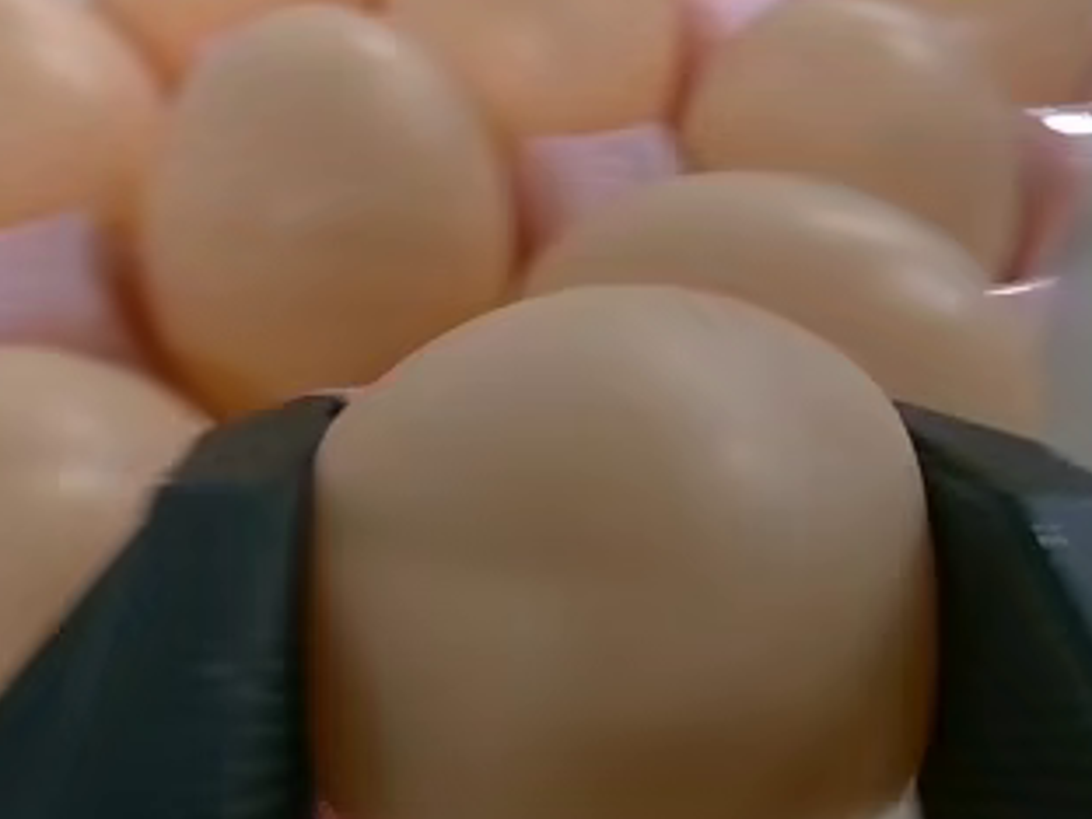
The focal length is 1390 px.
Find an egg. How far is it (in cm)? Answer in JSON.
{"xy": [621, 649], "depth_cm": 7.6}
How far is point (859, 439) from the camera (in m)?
0.085
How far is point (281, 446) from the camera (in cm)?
8.9
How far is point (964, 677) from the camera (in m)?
0.080
